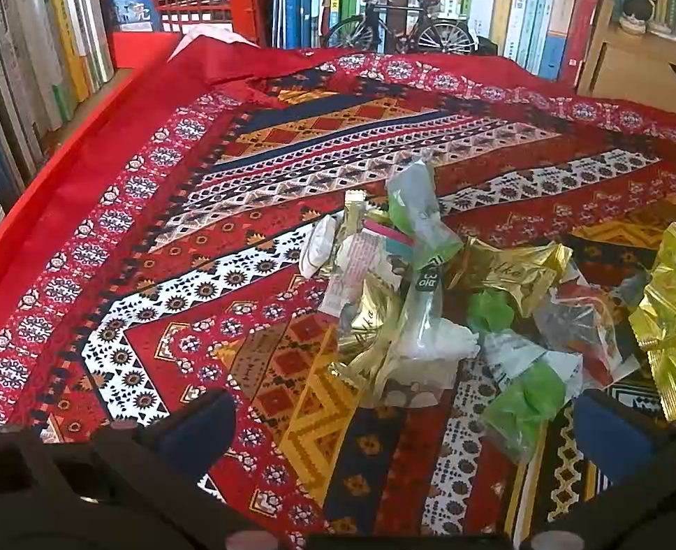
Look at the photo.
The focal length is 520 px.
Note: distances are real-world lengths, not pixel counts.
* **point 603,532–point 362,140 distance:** 455 mm
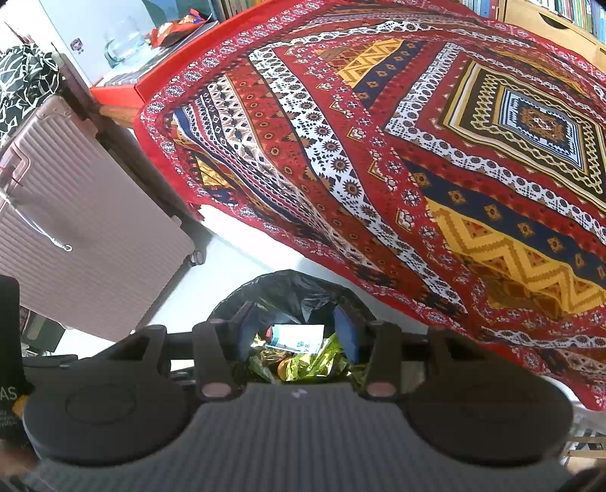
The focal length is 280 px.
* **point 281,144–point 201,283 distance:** 826 mm
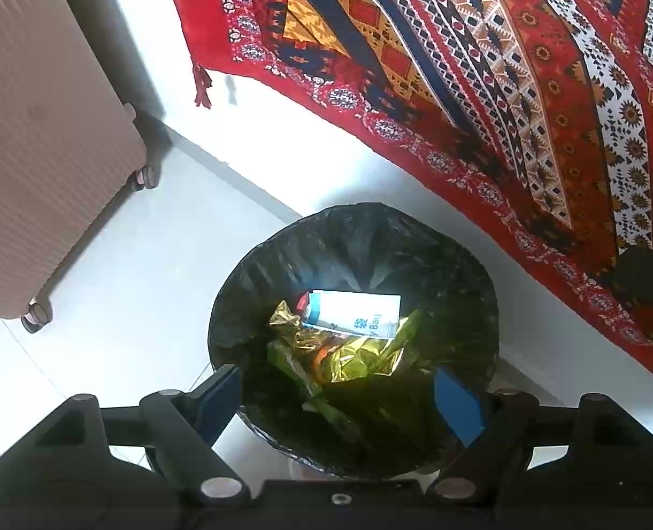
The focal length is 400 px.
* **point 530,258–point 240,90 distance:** 410 mm
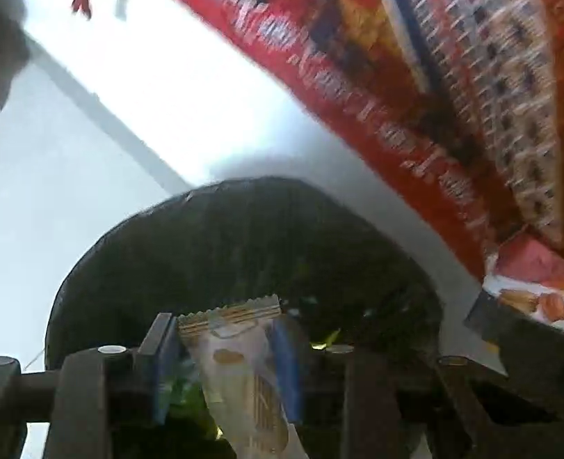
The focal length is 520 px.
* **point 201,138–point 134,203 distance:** 234 mm
